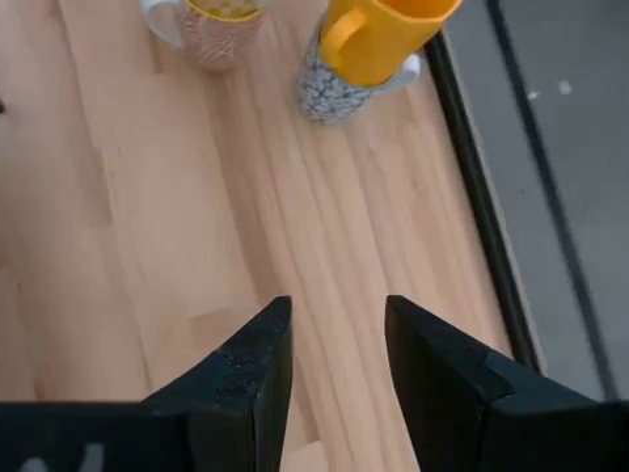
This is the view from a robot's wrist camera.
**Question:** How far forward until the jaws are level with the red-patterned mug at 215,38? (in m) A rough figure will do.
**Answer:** 0.31 m

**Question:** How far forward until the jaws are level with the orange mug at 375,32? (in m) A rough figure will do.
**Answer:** 0.24 m

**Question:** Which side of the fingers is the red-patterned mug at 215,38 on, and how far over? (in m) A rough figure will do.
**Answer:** 0.09 m left

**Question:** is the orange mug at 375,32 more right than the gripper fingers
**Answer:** yes

